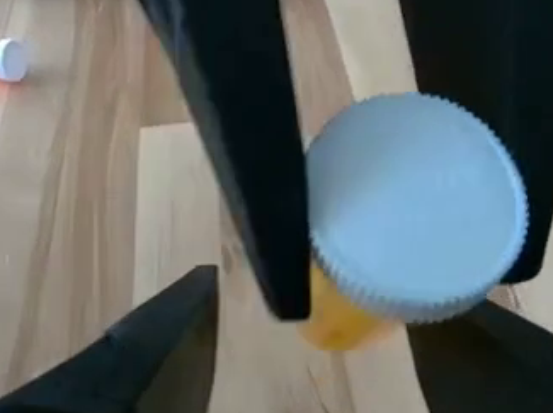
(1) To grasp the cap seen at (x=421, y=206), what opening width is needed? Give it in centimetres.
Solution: 2.6 cm.
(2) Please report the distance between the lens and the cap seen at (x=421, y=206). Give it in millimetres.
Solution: 67 mm.
